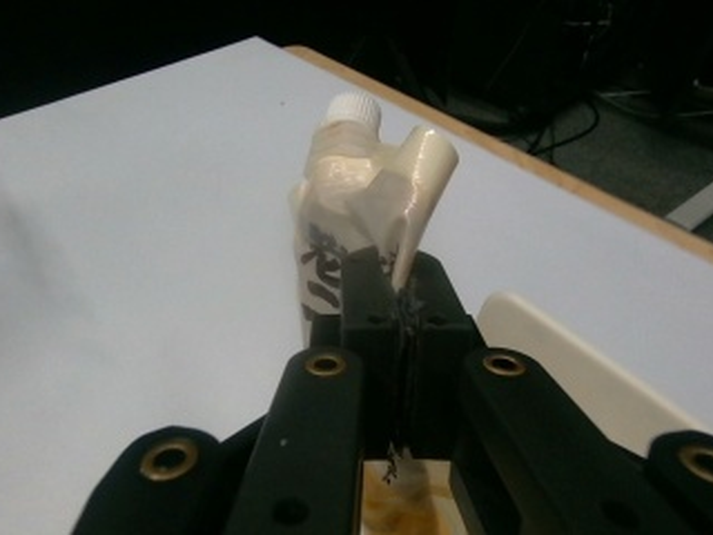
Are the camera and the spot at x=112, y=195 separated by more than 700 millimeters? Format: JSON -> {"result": false}
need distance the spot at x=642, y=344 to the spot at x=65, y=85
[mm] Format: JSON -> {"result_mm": 936}
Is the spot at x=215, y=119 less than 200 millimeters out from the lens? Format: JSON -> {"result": false}
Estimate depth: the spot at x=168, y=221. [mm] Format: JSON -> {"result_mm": 372}
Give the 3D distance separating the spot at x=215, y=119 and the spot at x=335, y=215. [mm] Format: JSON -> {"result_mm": 410}
